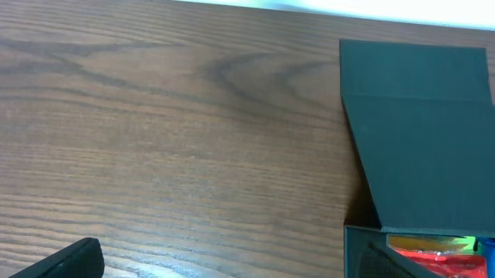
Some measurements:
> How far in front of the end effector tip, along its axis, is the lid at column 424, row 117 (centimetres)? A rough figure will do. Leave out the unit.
26
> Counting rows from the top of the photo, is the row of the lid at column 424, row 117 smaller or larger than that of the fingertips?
smaller
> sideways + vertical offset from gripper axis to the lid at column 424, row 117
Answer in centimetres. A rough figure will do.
24 to the right; 4 down
